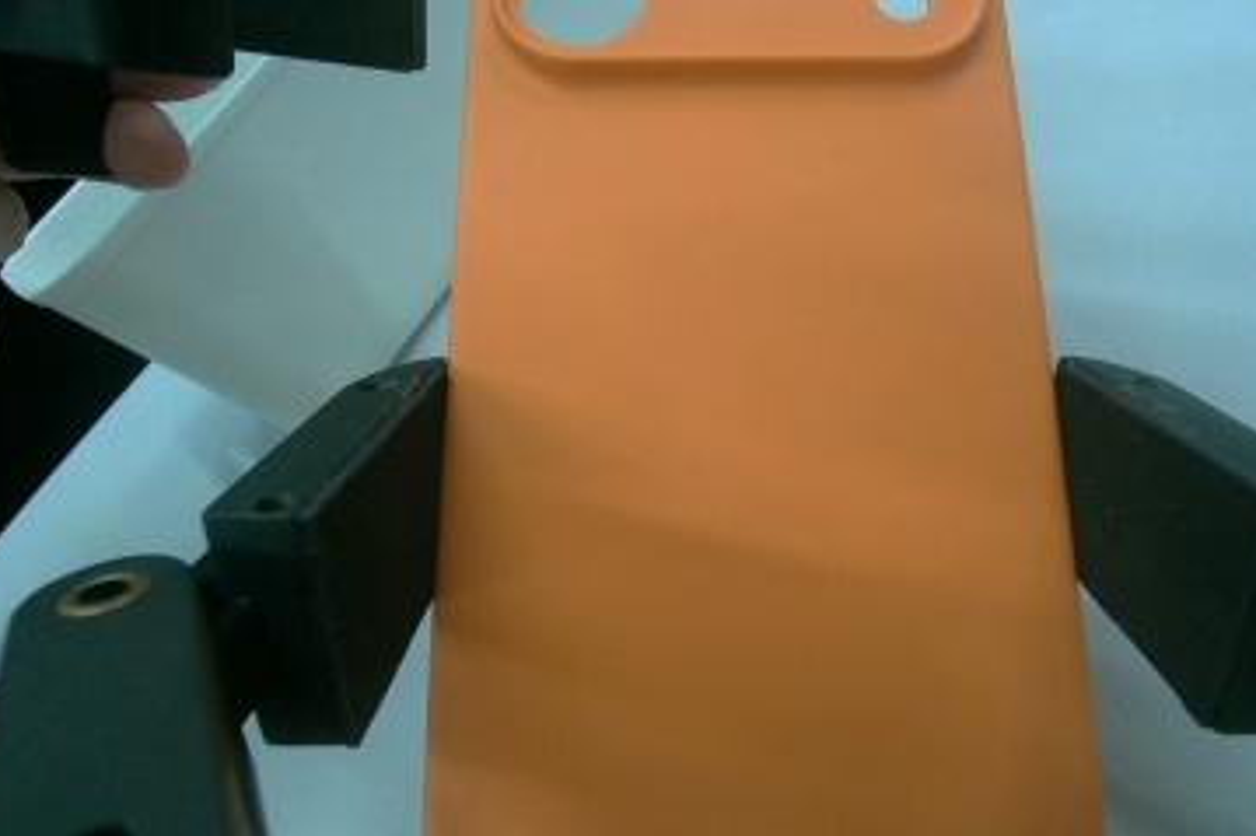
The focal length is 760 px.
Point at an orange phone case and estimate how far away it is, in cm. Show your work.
Position in the image: (760, 624)
Edges: (453, 419), (1054, 419)
Size in pixels = 1054 - 453 = 601 px
Physical size ≈ 6.7 cm
Depth = focal length · physical size / size in pixels = 760 · 6.7 / 601 = 8.5 cm
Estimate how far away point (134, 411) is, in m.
0.40
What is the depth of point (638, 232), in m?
0.09
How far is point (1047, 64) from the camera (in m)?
0.19
